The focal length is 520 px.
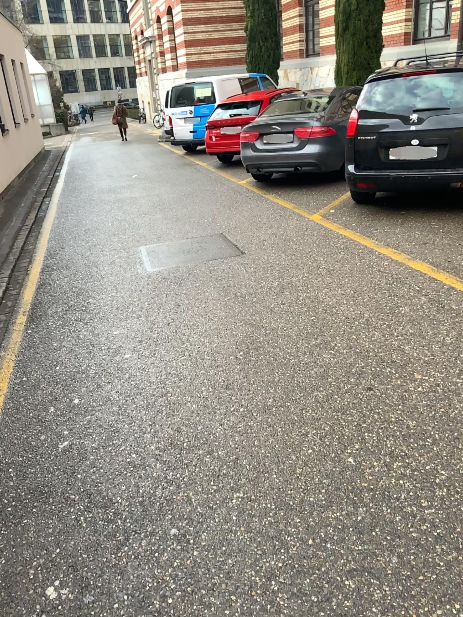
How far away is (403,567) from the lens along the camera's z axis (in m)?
1.75

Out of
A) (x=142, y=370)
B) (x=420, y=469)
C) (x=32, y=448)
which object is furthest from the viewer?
(x=142, y=370)

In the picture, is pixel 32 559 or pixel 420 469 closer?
pixel 32 559

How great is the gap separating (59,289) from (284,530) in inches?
134

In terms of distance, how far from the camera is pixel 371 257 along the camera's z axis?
4632 millimetres

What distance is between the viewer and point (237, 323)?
12.1ft

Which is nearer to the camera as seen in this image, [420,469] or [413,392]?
[420,469]

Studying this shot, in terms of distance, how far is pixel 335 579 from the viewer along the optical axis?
1747 mm

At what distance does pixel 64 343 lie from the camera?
3708 mm

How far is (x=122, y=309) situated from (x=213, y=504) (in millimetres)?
2337

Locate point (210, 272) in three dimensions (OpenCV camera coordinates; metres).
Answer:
(-0.19, -0.33, 4.74)

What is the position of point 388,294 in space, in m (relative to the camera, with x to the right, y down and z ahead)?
(1.18, -0.10, 3.88)

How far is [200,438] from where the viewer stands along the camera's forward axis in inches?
99.4

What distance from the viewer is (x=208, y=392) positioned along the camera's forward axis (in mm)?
2901

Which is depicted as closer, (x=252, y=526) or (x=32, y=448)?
(x=252, y=526)

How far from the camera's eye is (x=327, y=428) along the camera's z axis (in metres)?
2.49

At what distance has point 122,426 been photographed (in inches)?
106

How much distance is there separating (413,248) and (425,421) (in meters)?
2.67

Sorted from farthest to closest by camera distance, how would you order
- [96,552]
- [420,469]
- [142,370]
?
1. [142,370]
2. [420,469]
3. [96,552]

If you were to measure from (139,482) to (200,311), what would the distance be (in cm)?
185

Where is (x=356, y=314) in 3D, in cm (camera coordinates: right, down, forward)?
(88, 4, 365)

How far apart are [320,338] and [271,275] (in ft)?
4.16

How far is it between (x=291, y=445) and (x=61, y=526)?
1.03 metres
